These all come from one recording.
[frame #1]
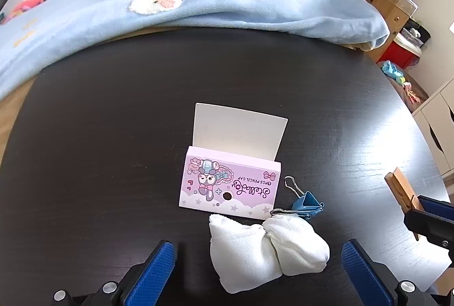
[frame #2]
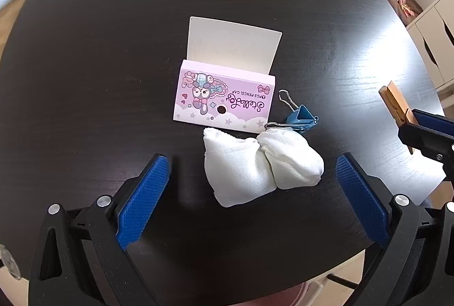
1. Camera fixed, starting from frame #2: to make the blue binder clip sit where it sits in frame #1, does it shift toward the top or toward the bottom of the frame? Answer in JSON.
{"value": "toward the bottom"}
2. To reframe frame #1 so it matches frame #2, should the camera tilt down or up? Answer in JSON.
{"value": "down"}
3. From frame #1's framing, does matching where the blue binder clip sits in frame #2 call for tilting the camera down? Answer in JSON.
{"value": "yes"}
